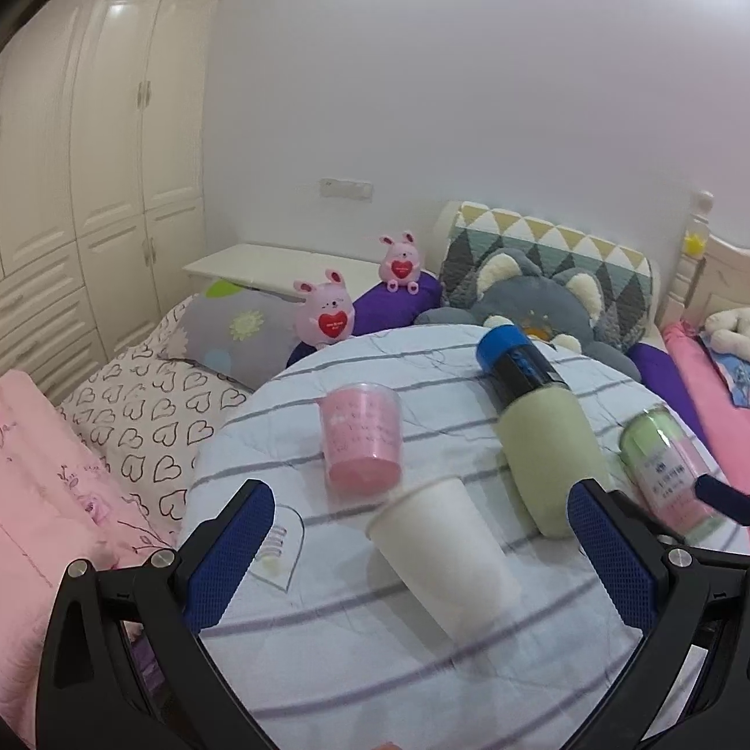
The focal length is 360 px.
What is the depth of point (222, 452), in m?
0.272
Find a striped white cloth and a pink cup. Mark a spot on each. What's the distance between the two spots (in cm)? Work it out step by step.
Striped white cloth: at (368, 663), depth ≈ 15.8 cm
Pink cup: at (360, 438), depth ≈ 24.3 cm
Difference in the image plane ≈ 12.6 cm
Depth difference = 24.3 − 15.8 = 8.5 cm
Straight-line distance = √(difference in the image plane² + depth difference²) = √(12.6² + 8.5²) = 15.2 cm
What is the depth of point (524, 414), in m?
0.274
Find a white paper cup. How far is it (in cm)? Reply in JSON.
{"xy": [443, 554], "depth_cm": 17.3}
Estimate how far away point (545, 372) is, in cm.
32.7
